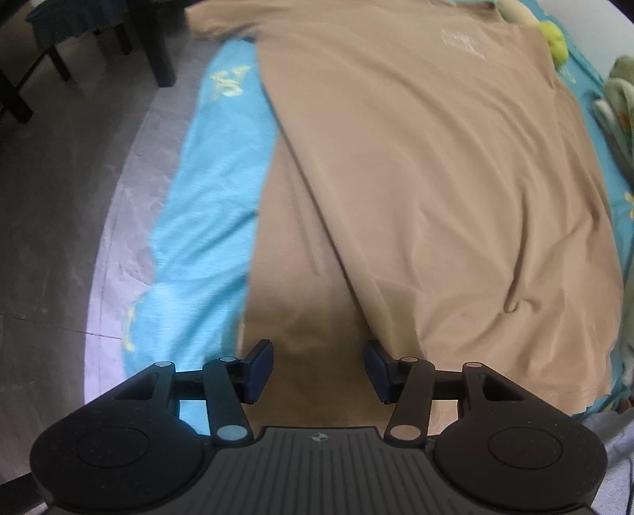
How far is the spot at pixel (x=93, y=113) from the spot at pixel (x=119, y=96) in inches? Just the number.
4.7
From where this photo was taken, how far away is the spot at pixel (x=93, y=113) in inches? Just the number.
28.3
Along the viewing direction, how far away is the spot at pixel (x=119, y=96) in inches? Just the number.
29.2
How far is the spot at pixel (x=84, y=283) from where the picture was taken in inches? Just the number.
26.5
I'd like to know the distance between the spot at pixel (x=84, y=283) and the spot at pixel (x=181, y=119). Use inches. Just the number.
22.8
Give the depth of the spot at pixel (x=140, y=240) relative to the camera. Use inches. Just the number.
27.7
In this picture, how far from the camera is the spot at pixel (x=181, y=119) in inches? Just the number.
29.3
